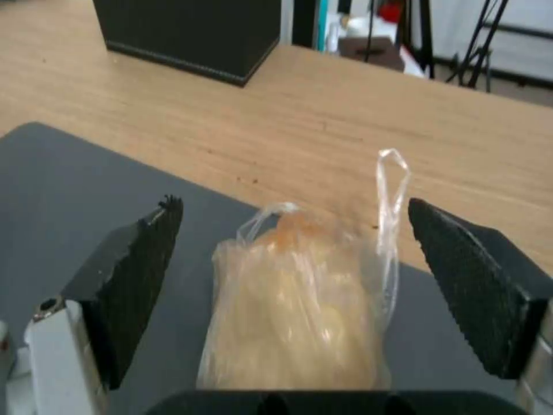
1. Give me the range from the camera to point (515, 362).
Roughly 7.6 centimeters
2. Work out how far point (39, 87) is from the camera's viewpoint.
Roughly 28.0 centimeters
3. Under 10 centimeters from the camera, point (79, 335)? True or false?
True
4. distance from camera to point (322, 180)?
Roughly 21.1 centimeters
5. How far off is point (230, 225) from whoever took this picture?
Roughly 18.4 centimeters
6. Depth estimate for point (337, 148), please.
Roughly 23.0 centimeters
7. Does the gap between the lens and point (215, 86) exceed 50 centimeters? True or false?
False
